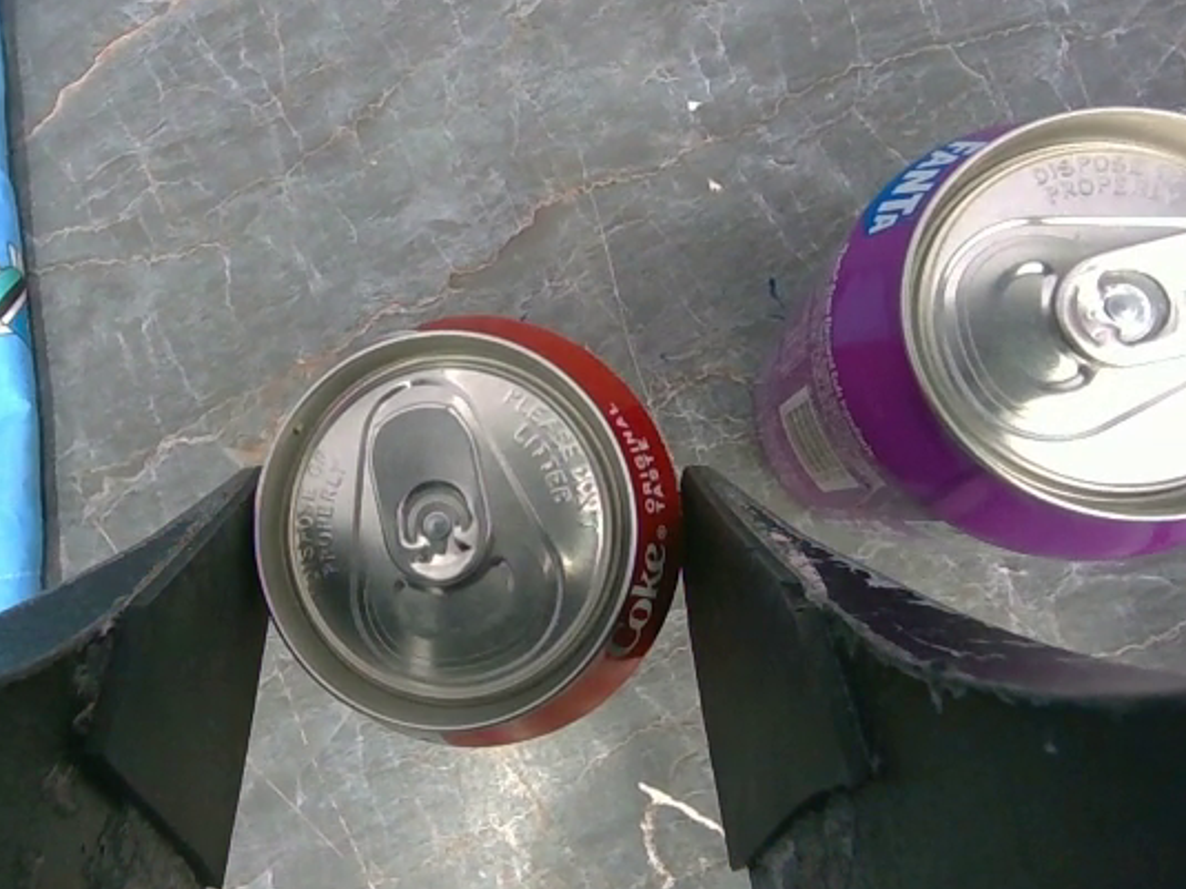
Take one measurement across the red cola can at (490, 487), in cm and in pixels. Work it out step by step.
True size ≈ 5.9 cm
Opposite edges: (377, 716), (565, 339)
Apparent size = √((565 − 377)² + (716 − 339)²) = 421 px
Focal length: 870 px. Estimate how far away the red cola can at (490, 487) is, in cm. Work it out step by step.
Depth = focal length × true size ÷ apparent size = 870 × 5.9 ÷ 421 = 12.2 cm
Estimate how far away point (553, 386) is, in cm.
12.0
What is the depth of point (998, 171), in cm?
11.6
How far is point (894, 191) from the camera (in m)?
0.128
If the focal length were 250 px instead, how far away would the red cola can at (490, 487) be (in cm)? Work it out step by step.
Depth = focal length × true size ÷ apparent size = 250 × 5.9 ÷ 421 = 3.5 cm
